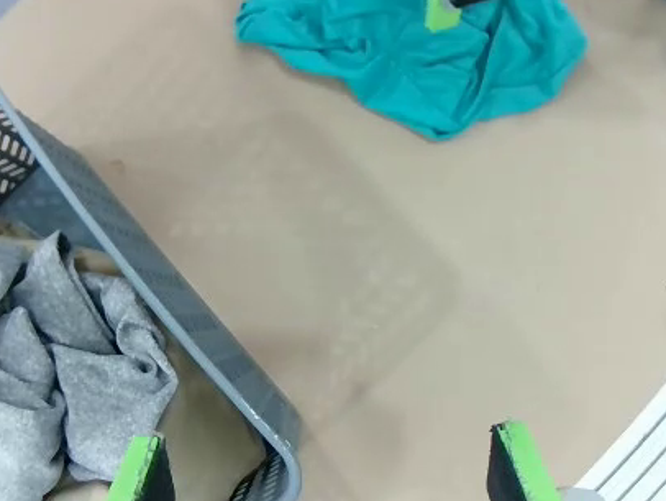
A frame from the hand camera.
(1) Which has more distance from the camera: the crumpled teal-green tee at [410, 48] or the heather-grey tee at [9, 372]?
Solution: crumpled teal-green tee
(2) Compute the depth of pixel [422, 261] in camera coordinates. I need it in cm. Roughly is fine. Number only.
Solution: 40
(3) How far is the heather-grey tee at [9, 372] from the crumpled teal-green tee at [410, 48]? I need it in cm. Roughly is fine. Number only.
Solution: 32
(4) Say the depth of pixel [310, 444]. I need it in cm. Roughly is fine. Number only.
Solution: 40
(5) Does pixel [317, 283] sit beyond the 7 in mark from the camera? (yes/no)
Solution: Yes.
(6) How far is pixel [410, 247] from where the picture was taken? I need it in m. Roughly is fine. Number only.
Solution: 0.41
